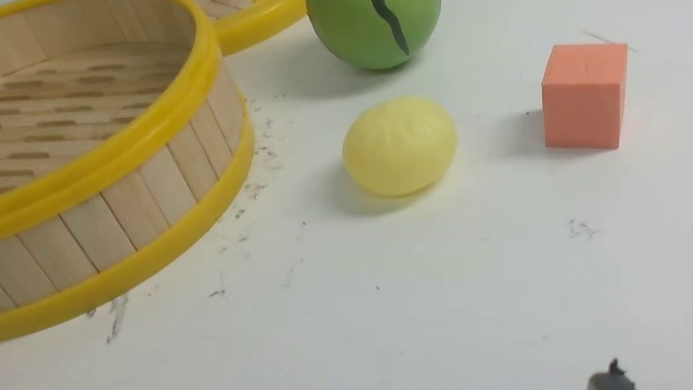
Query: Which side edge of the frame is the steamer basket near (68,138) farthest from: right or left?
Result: right
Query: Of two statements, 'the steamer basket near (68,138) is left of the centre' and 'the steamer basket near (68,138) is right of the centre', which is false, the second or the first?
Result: the second
